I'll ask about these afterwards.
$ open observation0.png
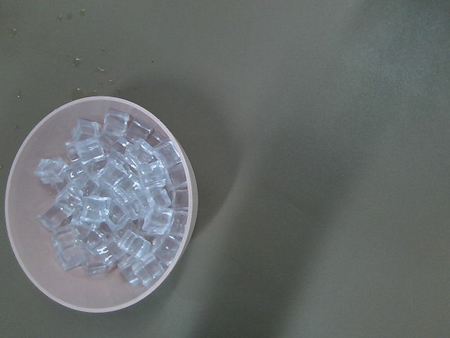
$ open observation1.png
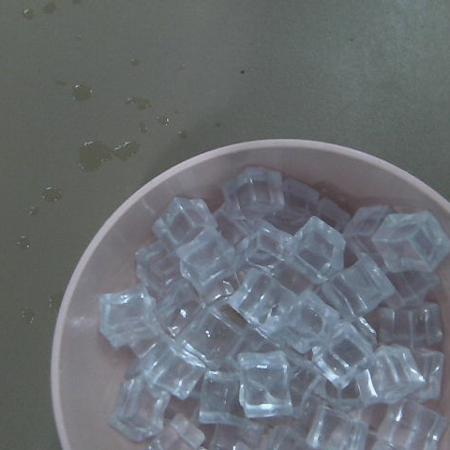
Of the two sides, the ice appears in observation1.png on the right.
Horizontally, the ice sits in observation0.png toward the left.
